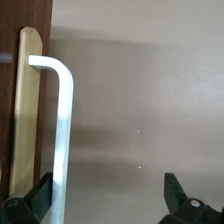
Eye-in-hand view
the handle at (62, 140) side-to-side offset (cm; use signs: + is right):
-3.3
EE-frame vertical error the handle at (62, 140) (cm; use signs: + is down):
-4.6
